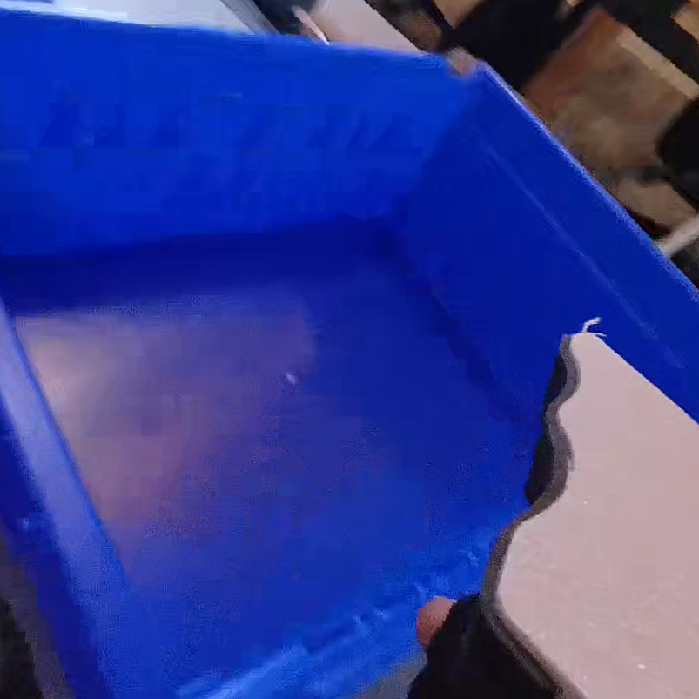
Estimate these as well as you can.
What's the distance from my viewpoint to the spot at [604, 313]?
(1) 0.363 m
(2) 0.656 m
(1)
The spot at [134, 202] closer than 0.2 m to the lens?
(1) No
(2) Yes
(1)
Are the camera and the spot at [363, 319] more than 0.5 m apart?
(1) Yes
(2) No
(2)
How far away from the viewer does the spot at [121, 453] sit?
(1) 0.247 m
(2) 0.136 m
(1)
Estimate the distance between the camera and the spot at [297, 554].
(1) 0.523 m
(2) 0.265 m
(2)
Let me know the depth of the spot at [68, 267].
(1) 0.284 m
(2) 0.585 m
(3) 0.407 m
(1)
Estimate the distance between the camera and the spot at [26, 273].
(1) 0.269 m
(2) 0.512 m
(1)
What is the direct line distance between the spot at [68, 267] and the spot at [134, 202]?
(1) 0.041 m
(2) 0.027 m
(1)
